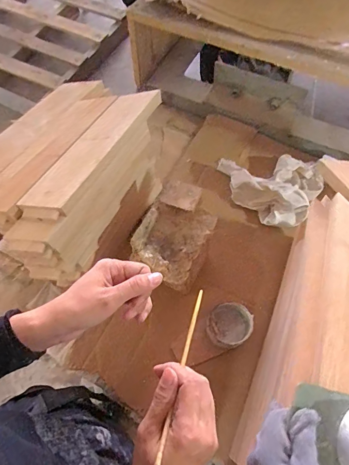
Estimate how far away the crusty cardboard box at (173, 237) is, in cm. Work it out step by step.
Edges: (201, 189), (151, 269)
Actual size ≈ 17.1 cm
Size in pixels = √((201 - 151)² + (269 - 189)²) = 94 px
Focal length ≈ 340 px
Depth = focal length · actual size / size in pixels = 340 · 17.1 / 94 = 61.9 cm
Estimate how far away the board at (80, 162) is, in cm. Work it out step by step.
Edges: (158, 91), (32, 219)
Actual size ≈ 28.7 cm
Size in pixels = √((158 - 32)² + (219 - 91)²) = 180 px
Depth = focal length · actual size / size in pixels = 340 · 28.7 / 180 = 54.2 cm
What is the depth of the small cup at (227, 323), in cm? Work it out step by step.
Edges: (206, 326), (253, 326)
Actual size ≈ 9.4 cm
Size in pixels = 253 - 206 = 47 px
Depth = focal length · actual size / size in pixels = 340 · 9.4 / 47 = 68.0 cm
